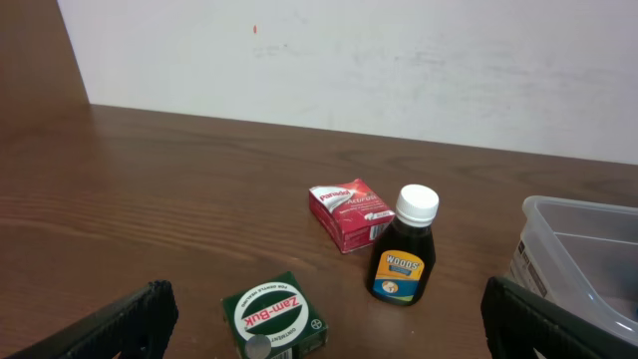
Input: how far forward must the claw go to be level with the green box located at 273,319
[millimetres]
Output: Projected onto the approach axis, the distance from the fingertips to the green box located at 273,319 comes to 100 millimetres.
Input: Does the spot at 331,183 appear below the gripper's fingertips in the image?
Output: No.
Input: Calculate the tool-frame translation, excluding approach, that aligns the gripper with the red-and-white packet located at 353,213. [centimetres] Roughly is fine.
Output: Aligning the claw with the red-and-white packet located at 353,213 in the end effector's frame takes 3 centimetres to the right and 11 centimetres down.
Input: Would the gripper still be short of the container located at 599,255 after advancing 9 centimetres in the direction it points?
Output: yes
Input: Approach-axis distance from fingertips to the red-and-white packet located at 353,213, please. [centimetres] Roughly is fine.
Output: Along the tool axis, the red-and-white packet located at 353,213 sits beyond the tool tip by 22 centimetres.
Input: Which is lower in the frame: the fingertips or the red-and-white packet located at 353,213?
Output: In the frame, the fingertips appear lower than the red-and-white packet located at 353,213.
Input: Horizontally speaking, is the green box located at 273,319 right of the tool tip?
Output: no
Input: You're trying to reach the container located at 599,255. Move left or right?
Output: Horizontally, the container located at 599,255 is offset from the gripper to the right.
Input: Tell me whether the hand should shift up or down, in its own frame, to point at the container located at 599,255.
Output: For pointing at the container located at 599,255, the required vertical shift in the tool frame is down.
